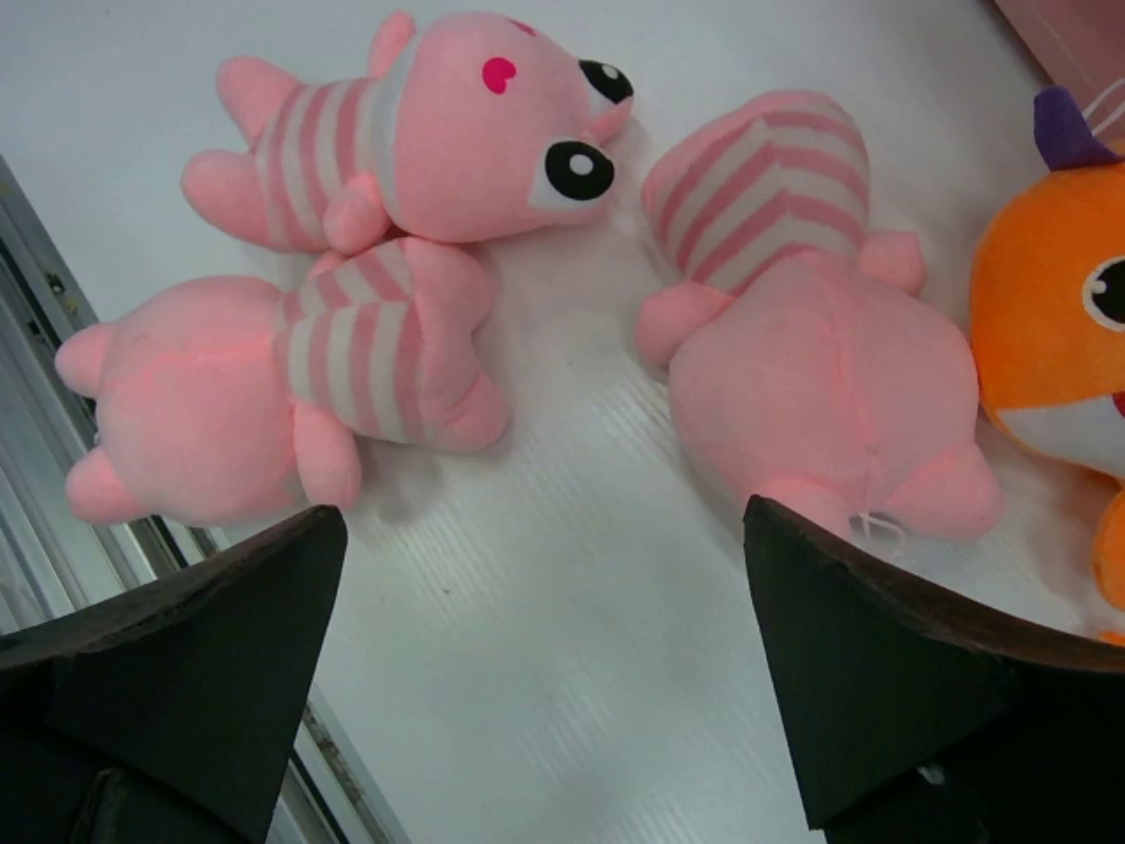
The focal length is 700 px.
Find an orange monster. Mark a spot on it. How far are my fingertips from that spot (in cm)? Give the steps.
Where the fingertips would meet: at (541, 517), depth ≈ 14.9 cm
Orange monster: at (1048, 271), depth ≈ 22.9 cm
Forward = object depth - fingertip depth = 22.9 - 14.9 = 8.0 cm
Right of the fingertips ≈ 16.6 cm
Down from the fingertips ≈ -7.1 cm
Distance = √(forward² + right² + down²) = √(8.0² + 16.6² + (-7.1)²) = 19.7 cm
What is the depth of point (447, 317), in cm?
28.9
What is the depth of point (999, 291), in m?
0.24
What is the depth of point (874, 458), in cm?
23.7
